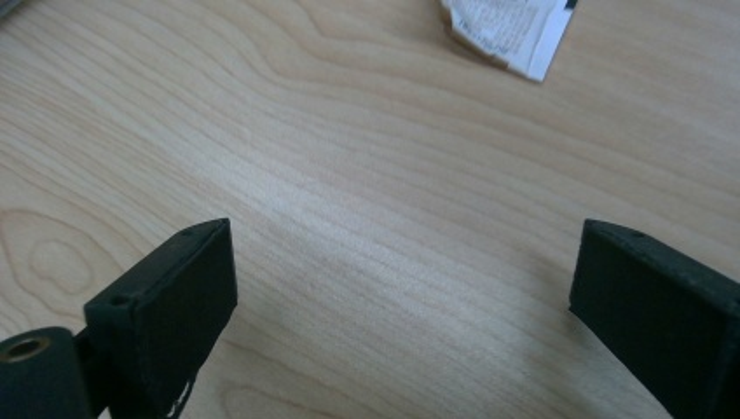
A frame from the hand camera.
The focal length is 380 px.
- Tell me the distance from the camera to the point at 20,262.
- 11.7cm
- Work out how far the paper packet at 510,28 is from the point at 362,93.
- 5.9cm
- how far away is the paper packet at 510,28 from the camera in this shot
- 13.8cm
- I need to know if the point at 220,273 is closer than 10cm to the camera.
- yes
